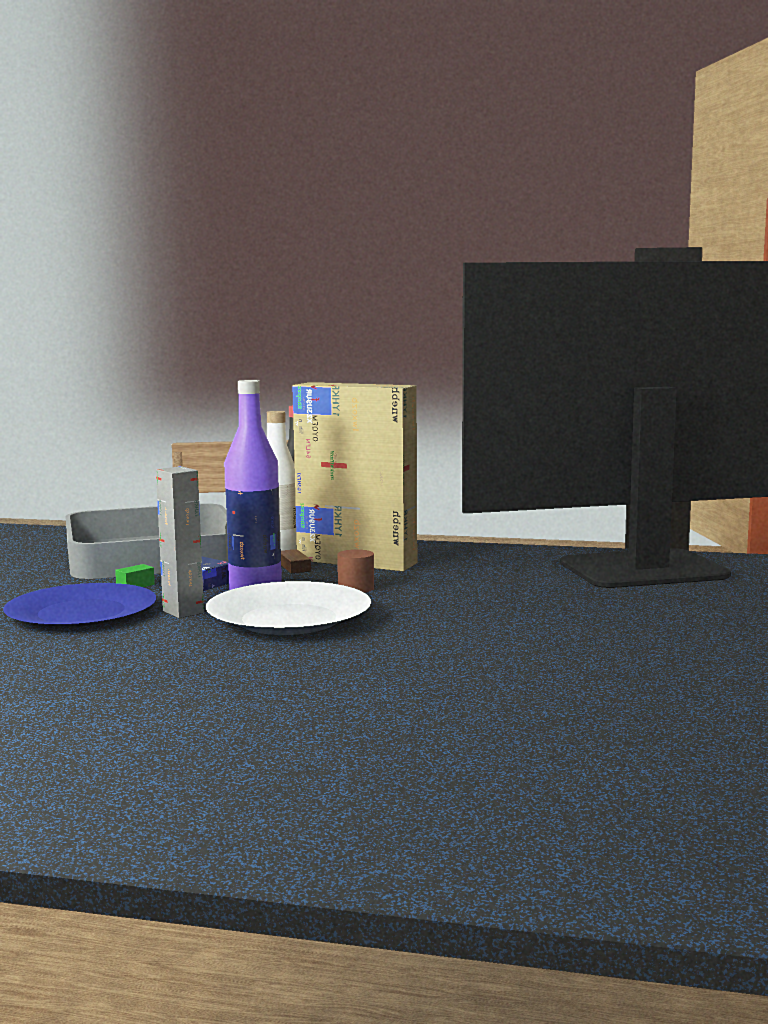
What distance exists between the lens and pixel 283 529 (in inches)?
72.04

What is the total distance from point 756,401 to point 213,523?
0.93 meters

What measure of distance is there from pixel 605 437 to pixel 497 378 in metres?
0.19

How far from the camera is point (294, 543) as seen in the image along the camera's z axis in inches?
72.76

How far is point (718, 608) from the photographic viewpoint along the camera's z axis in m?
1.50

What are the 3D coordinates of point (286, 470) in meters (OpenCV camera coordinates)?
(-0.158, -0.067, 1.814)

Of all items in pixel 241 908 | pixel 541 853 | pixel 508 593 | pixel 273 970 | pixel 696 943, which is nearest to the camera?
pixel 696 943

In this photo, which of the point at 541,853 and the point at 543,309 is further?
the point at 543,309

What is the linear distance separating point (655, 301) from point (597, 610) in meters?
0.47

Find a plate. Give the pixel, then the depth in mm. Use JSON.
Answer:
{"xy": [288, 606], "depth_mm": 1521}

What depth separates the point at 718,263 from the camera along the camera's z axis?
163.7cm

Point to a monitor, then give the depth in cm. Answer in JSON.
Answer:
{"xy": [616, 398], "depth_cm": 164.2}

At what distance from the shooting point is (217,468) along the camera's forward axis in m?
3.90

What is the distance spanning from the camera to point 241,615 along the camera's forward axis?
1478 millimetres

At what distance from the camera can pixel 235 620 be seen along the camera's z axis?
1446 mm

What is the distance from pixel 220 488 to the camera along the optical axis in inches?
154.08

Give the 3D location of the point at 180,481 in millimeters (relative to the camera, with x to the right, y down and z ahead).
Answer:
(-265, -40, 1455)

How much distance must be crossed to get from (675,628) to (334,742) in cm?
54.6

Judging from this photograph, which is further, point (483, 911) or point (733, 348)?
point (733, 348)
